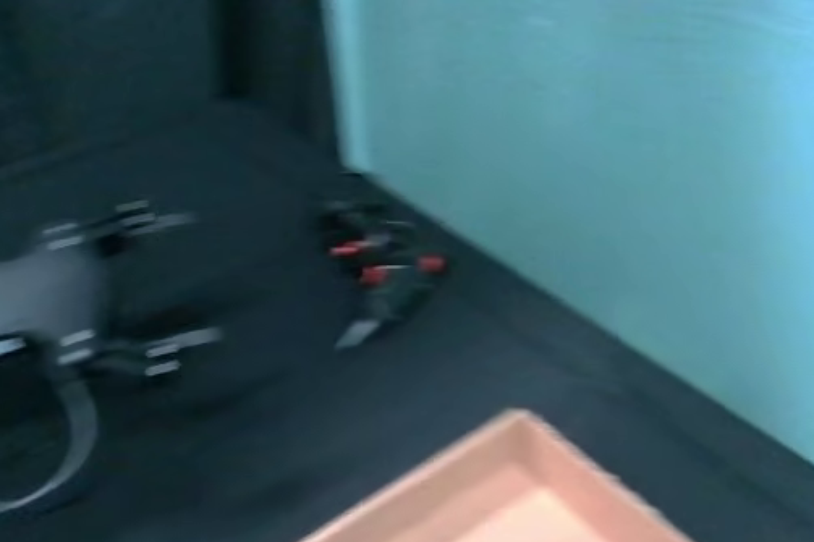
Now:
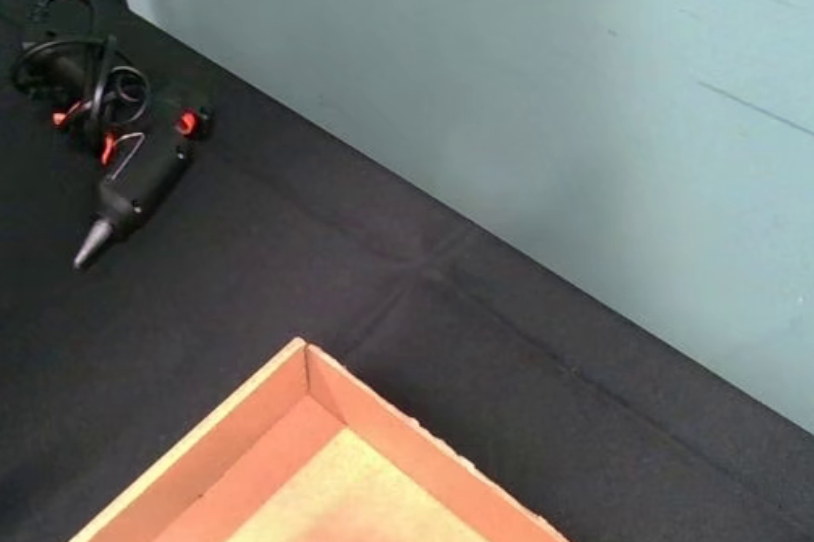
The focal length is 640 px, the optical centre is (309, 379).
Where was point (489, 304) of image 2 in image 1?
[661, 417]
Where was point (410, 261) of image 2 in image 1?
[597, 378]
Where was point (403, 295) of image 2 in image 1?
[591, 401]
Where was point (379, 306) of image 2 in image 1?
[571, 406]
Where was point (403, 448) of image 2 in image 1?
[592, 501]
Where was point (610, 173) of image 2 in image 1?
[765, 354]
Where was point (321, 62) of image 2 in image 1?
[504, 243]
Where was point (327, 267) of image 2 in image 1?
[531, 374]
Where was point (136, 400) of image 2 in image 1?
[382, 443]
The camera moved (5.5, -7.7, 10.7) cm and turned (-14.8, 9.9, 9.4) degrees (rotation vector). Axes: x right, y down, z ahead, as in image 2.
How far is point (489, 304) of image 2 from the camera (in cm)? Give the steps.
Match in image 1: (661, 417)
Lens distortion: small
Without the rotation = (661, 417) rotated by (14.8, -9.9, -9.4) degrees = (524, 206)
Disparity in y = 206 - 304 = -98 px
Pixels from centre = 206 - 379 = -173 px
Depth = (focal length * move down - pixels from centre * move ahead) / disparity = (640 * (-7.7) - (-173) * 10.7) / (-98) = (-4928 - (-1851.1)) / (-98) = -3076.9 / (-98) = 31.4 cm
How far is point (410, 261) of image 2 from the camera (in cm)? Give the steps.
Match in image 1: (597, 378)
Lens distortion: small
Without the rotation = (597, 378) rotated by (14.8, -9.9, -9.4) degrees = (464, 176)
Disparity in y = 176 - 261 = -85 px
Pixels from centre = 176 - 379 = -203 px
Depth = (focal length * move down - pixels from centre * move ahead) / disparity = (640 * (-7.7) - (-203) * 10.7) / (-85) = (-4928 - (-2172.1)) / (-85) = -2755.9 / (-85) = 32.4 cm
